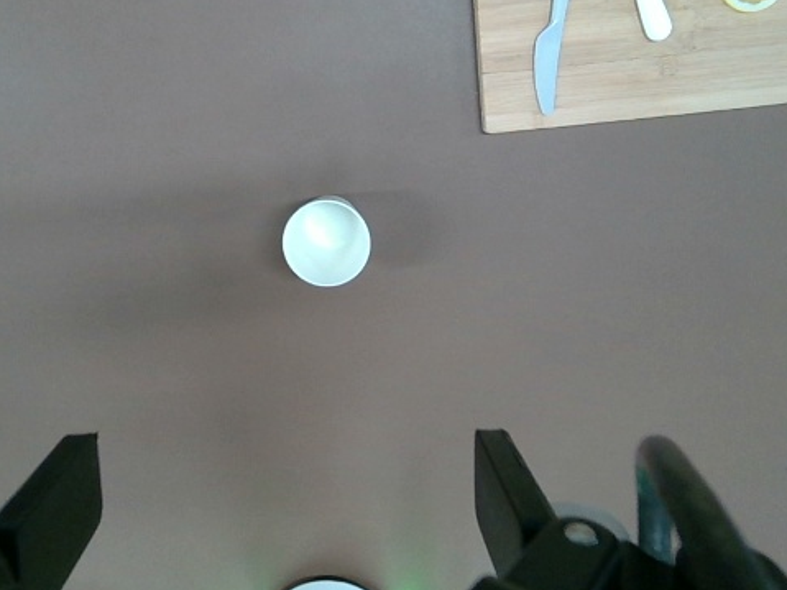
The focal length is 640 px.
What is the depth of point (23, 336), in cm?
66.8
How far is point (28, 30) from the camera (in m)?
0.605
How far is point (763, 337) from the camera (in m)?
0.632
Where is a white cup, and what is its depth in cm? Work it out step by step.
Location: (327, 244)
Edge pixels: (296, 211), (358, 274)
Span in the image = sqrt((358 - 296)**2 + (274 - 211)**2) = 88 px
True span ~ 7.9 cm
Distance from the camera = focal length * true span / span in the image = 640 * 7.9 / 88 = 57.5 cm
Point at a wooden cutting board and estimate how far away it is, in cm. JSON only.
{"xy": [725, 58], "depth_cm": 57.2}
